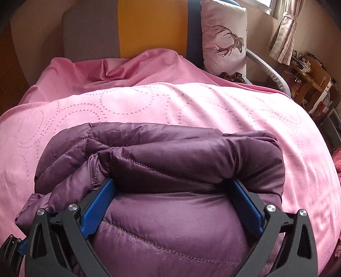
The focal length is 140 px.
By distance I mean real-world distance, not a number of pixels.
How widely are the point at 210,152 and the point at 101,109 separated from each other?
0.169 metres

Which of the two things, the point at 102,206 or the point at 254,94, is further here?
the point at 254,94

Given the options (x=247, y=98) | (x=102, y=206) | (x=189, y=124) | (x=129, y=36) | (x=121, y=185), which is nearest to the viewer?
(x=102, y=206)

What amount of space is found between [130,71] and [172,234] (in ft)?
2.119

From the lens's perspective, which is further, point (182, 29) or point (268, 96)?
point (182, 29)

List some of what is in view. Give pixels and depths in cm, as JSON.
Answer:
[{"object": "white deer-print pillow", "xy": [224, 39], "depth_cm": 50.9}, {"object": "jacket", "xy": [171, 214], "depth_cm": 8.2}]

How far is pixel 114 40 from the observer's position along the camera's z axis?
1.737ft

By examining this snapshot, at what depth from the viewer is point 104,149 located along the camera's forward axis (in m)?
0.110

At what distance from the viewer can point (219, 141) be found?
0.326ft

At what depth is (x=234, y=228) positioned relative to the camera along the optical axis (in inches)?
2.81

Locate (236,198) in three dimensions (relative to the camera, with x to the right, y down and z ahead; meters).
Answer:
(0.051, 0.046, 0.089)

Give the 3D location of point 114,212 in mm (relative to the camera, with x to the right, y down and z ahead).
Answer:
(-42, 55, 84)

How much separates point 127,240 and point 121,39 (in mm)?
784

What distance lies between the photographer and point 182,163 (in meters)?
0.093

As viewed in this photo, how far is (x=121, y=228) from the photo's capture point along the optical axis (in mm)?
73

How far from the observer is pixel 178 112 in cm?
18.5

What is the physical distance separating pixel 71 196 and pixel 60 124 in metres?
0.151

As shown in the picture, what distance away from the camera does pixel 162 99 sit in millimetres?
198
